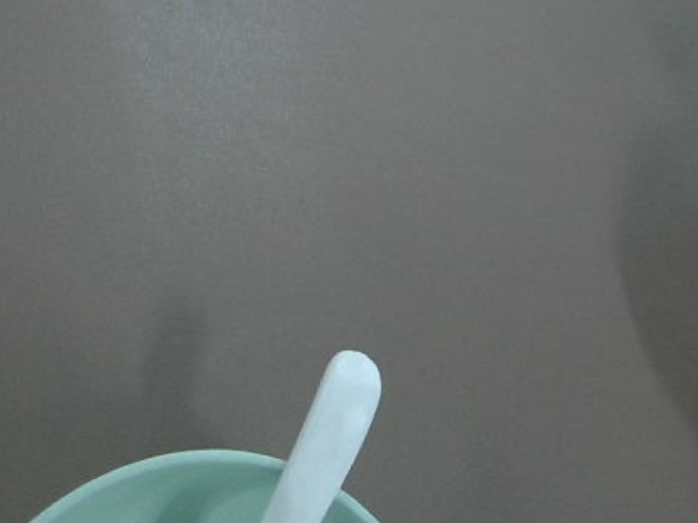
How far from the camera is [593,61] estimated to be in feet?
1.27

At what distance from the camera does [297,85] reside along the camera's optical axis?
320 millimetres

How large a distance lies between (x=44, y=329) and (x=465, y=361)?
157mm

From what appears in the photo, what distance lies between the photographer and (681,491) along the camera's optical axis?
33.4 cm

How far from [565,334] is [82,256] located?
196 mm

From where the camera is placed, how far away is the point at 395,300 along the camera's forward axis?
30.9 cm

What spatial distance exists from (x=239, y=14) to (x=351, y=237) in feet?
0.34

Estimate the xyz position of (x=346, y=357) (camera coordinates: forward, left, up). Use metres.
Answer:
(0.216, 0.001, -0.026)

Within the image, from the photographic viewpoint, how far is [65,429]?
25.0cm

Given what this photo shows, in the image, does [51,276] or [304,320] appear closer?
[51,276]

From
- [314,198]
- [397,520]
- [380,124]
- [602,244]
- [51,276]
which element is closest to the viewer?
[51,276]

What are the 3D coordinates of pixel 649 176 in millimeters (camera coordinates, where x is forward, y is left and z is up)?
(379, -143, 40)

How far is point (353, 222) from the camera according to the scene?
31.2 cm

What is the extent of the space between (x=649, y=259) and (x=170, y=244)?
0.714 feet

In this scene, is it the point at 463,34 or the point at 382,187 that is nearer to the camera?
the point at 382,187

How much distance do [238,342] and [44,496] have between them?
79 millimetres

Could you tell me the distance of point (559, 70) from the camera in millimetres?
378

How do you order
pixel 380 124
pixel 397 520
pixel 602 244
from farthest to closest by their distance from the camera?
pixel 602 244, pixel 380 124, pixel 397 520

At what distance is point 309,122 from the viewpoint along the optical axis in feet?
1.04

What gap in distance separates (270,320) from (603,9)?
9.73 inches

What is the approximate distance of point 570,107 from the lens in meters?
0.37

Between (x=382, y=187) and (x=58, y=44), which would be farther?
(x=382, y=187)

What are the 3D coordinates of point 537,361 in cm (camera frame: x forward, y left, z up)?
(32.6, -7.7, -4.1)
